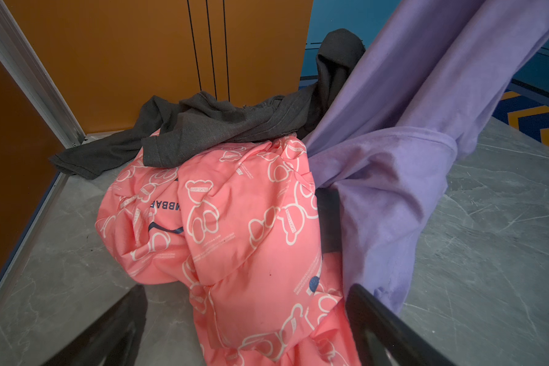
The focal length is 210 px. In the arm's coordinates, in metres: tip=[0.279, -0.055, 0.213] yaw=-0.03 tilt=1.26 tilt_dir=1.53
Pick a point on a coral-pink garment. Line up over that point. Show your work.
Coral-pink garment: pixel (231, 237)
Going straight down, the gripper lands at: (246, 361)
Error right in the image ≈ -0.014 m
Error up in the image ≈ 0.063 m
Image right, in the arm's axes = (cos(yaw), sin(yaw)) = (cos(-0.03), sin(-0.03)) = (1.000, -0.030)
Image up, in the arm's axes = (-sin(yaw), cos(yaw)) = (0.030, 1.000)
Move = error right × image right + error up × image up = -0.014 × (1.000, -0.030) + 0.063 × (0.030, 1.000) = (-0.012, 0.063) m
Goal = tip + move = (0.279, -0.055) + (-0.012, 0.063) = (0.267, 0.008) m
Length of the move = √((-0.012)² + 0.063²) = 0.064 m
Lined up already (within 0.02 m)? 0.064 ≥ 0.02, so no
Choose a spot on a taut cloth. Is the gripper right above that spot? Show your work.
Taut cloth: pixel (390, 158)
Going straight down, the gripper lands at: (246, 361)
Error right in the image ≈ 0.116 m
Error up in the image ≈ 0.097 m
Image right, in the arm's axes = (cos(yaw), sin(yaw)) = (cos(-0.03), sin(-0.03)) = (1.000, -0.030)
Image up, in the arm's axes = (-sin(yaw), cos(yaw)) = (0.030, 1.000)
Move = error right × image right + error up × image up = 0.116 × (1.000, -0.030) + 0.097 × (0.030, 1.000) = (0.119, 0.094) m
Goal = tip + move = (0.279, -0.055) + (0.119, 0.094) = (0.398, 0.039) m
Length of the move = √(0.119² + 0.094²) = 0.152 m
Lined up (within 0.02 m)? 0.152 ≥ 0.02, so no
